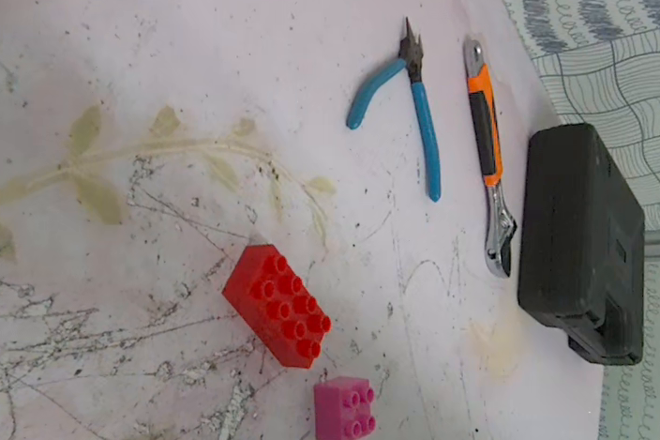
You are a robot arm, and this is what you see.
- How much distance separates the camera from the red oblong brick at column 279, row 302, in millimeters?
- about 327mm
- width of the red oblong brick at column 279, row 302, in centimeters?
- about 3.6cm
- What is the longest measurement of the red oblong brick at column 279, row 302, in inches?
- about 2.7in
